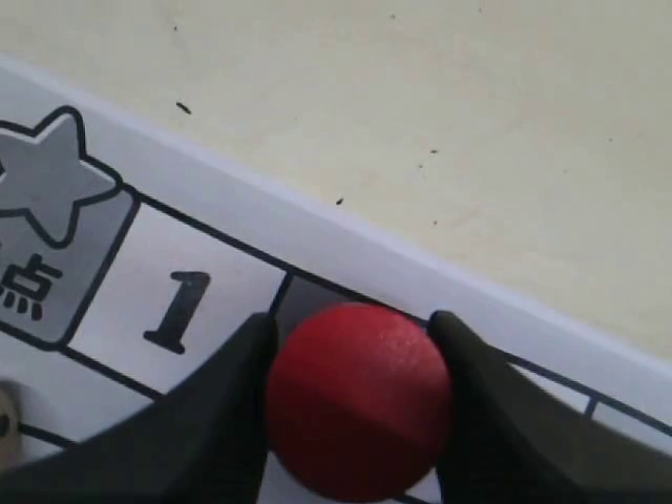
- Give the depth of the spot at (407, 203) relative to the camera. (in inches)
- Approximately 5.9 inches.
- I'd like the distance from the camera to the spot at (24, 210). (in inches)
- Approximately 5.7 inches.
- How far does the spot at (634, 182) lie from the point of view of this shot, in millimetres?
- The depth is 155 millimetres.
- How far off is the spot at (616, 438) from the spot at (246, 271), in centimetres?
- That's roughly 10.1 centimetres.
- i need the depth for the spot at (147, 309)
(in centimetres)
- The depth is 14.4 centimetres.
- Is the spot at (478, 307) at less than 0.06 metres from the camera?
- Nope
